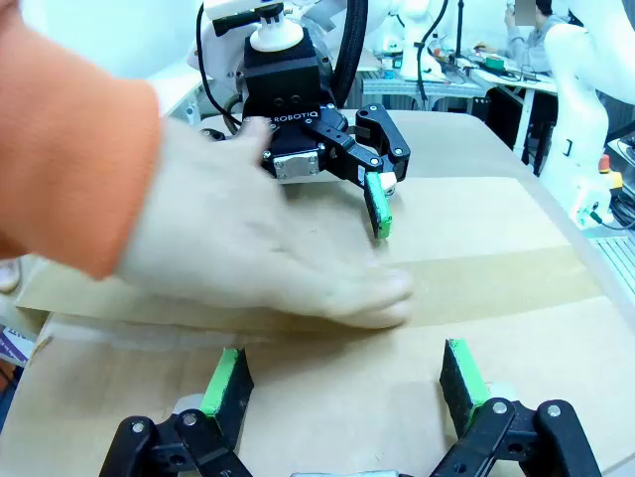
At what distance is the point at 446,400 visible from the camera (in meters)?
0.121

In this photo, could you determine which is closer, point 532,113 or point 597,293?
point 597,293

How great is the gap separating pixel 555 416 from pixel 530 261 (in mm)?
138

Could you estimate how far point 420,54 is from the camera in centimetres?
141.2

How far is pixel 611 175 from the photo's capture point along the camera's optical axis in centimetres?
65.9

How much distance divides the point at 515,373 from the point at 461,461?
3.16 inches

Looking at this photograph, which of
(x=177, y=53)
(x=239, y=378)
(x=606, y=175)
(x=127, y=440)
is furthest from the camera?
(x=177, y=53)

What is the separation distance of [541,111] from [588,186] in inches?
60.30

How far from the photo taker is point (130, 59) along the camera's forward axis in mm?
1673

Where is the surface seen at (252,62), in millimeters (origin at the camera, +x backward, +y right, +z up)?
(-220, -44, 123)

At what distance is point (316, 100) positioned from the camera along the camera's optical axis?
0.241 m

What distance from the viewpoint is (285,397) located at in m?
0.133

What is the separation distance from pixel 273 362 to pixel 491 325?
10.3 cm

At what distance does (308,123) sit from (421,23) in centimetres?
150.0

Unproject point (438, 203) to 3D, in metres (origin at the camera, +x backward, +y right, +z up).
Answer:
(-0.249, 0.087, 0.029)

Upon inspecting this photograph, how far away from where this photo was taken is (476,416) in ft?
0.288

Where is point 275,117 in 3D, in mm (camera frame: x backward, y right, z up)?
(-251, -31, 92)

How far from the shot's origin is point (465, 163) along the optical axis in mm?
526

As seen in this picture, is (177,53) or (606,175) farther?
(177,53)

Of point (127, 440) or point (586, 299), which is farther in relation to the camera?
point (586, 299)

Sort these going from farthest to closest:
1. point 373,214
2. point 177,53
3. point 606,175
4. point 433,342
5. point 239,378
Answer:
point 177,53
point 606,175
point 373,214
point 433,342
point 239,378

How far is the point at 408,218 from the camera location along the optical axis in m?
0.239

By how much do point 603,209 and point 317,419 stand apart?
2.634 ft
